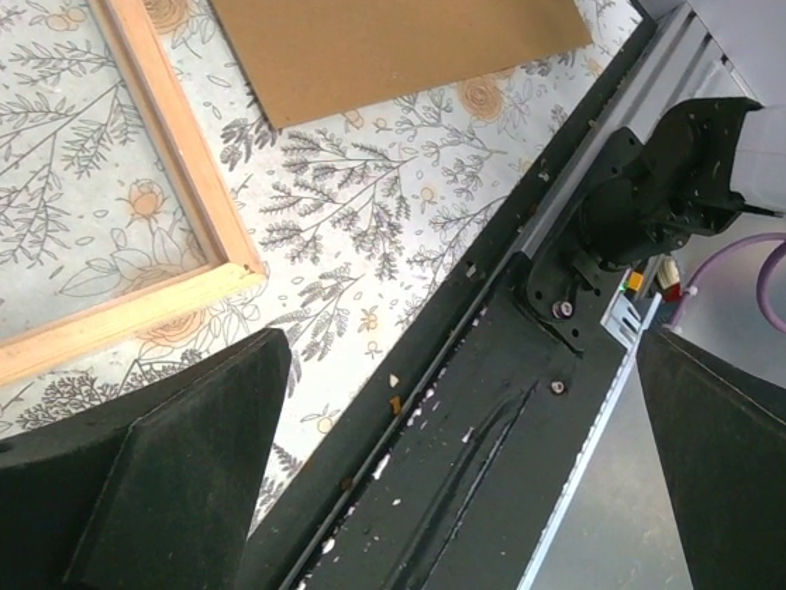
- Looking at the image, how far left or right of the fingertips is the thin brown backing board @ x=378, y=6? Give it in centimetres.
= left 6.5
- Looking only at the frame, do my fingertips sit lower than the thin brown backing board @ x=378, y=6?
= yes
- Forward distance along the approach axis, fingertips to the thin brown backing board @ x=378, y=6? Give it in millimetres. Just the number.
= 318
